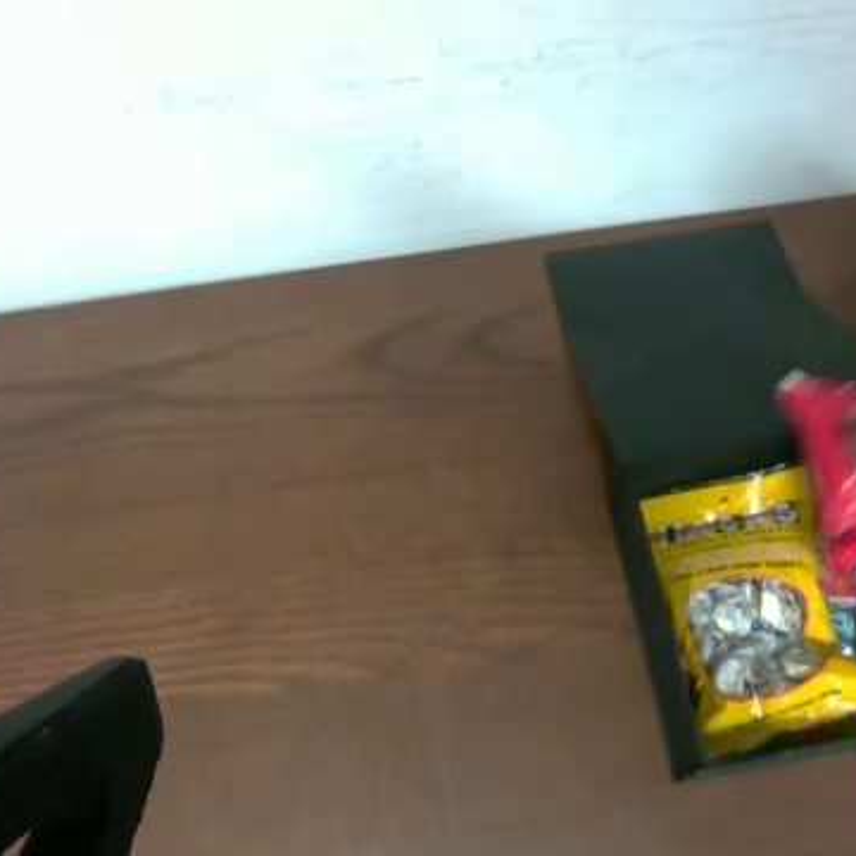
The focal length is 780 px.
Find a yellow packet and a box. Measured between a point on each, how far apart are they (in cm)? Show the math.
Yellow packet: pixel (728, 526), depth: about 47.3 cm
Box: pixel (693, 319), depth: about 60.5 cm
Gap in the image plane: about 14.5 cm
Depth gap = 60.5 - 47.3 = 13.2 cm
Straight-line distance = sqrt(gap in the image plane^2 + depth gap^2) = sqrt(14.5^2 + 13.2^2) = 19.6 cm
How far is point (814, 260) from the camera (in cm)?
65.3
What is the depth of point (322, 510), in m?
0.563
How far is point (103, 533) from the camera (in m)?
0.562
